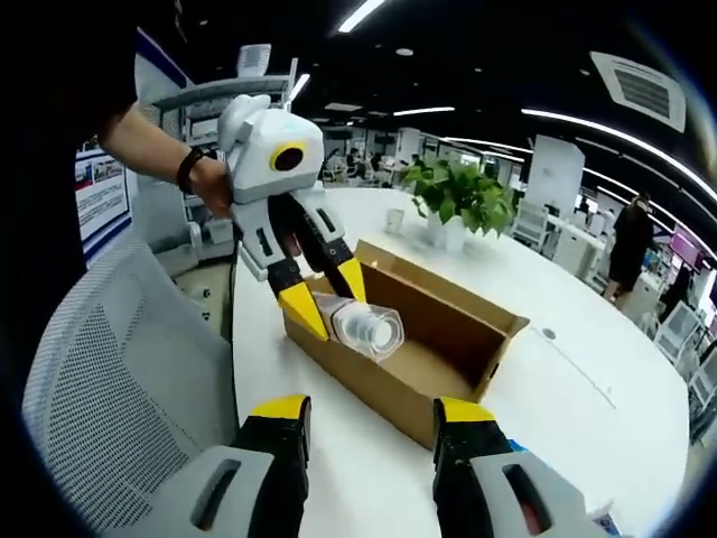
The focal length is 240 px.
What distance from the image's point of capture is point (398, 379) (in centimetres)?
21.4

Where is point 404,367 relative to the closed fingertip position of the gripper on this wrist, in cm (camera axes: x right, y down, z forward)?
(4.2, 6.2, 20.6)

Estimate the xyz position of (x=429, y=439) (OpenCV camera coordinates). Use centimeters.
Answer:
(6.7, 16.8, 21.6)

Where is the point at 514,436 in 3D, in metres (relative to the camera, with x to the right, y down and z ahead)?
(0.198, 0.202, 0.229)

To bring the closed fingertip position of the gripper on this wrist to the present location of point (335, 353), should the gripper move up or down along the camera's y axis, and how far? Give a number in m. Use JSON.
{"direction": "down", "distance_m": 0.024}

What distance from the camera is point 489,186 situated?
1.988 ft

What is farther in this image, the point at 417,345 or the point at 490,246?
the point at 490,246

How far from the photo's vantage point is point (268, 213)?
0.185 meters

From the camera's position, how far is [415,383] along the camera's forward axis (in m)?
0.308

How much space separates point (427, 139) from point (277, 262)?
6.751m

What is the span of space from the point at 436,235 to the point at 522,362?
0.502 meters

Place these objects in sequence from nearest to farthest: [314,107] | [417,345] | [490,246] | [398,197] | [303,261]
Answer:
[417,345] < [303,261] < [490,246] < [398,197] < [314,107]

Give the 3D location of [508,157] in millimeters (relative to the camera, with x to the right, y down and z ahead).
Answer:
(3496, -3260, 4546)

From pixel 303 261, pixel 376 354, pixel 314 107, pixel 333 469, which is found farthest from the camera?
pixel 314 107

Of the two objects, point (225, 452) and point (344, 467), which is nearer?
point (225, 452)

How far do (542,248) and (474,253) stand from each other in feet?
9.118

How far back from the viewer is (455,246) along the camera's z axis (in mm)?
750

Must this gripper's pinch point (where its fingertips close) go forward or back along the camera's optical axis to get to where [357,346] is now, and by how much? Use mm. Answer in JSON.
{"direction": "forward", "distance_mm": 20}

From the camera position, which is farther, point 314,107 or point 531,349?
point 314,107

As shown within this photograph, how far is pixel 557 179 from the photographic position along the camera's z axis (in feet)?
11.629

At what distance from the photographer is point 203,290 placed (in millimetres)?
1671

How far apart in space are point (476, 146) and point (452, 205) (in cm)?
614.6

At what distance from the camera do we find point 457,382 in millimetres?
310

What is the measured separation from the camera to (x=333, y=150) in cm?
534.1

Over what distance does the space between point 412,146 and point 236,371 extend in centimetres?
661.7

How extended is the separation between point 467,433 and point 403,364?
275 mm

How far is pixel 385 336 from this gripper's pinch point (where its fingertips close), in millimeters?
29
